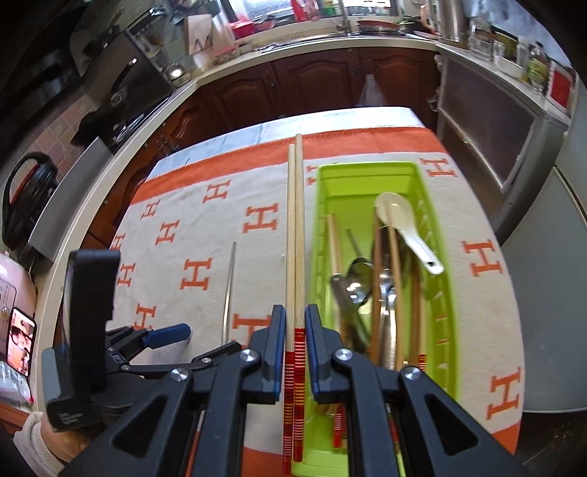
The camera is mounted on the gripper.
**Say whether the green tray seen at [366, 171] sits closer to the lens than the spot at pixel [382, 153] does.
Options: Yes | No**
Yes

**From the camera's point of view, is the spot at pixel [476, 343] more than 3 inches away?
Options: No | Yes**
Yes

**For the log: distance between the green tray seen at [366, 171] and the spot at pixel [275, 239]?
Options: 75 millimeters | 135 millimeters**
135 millimeters

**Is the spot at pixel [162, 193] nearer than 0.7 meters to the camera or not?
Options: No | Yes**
Yes

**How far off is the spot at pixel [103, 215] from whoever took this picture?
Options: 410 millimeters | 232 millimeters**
410 millimeters

